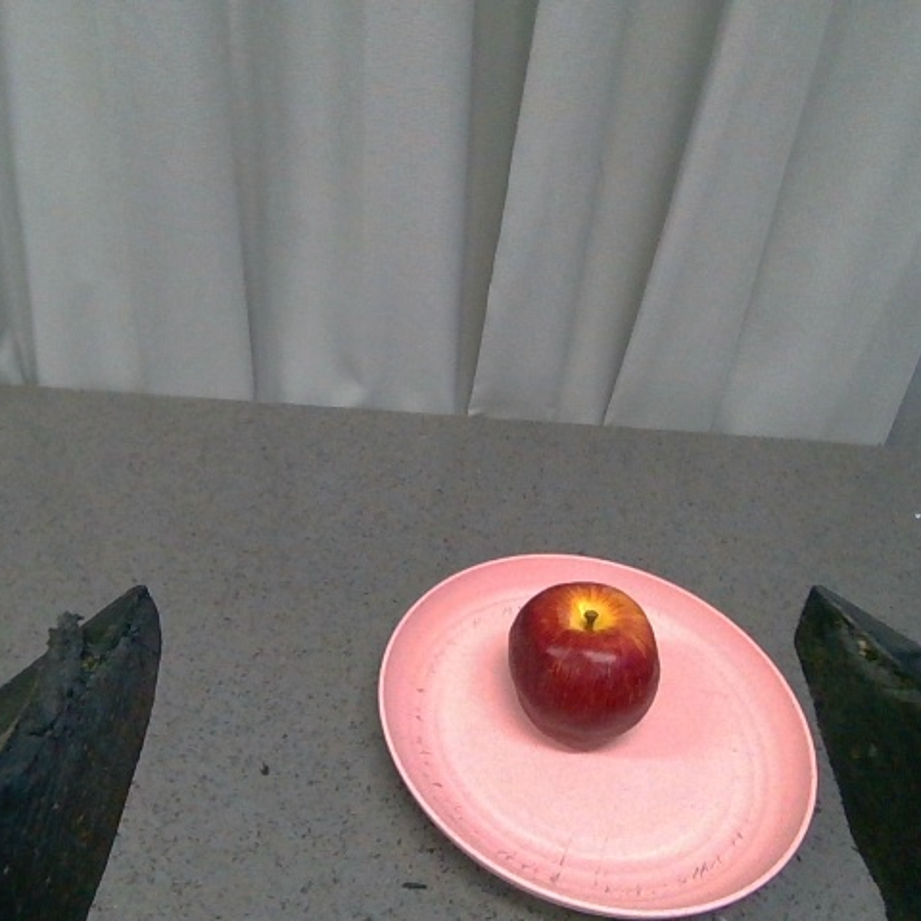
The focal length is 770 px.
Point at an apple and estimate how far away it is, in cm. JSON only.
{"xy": [582, 643], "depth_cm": 37.8}
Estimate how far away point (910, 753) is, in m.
0.079
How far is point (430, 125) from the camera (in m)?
0.575
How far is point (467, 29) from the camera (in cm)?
54.2
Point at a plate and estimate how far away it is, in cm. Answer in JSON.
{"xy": [666, 824], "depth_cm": 37.2}
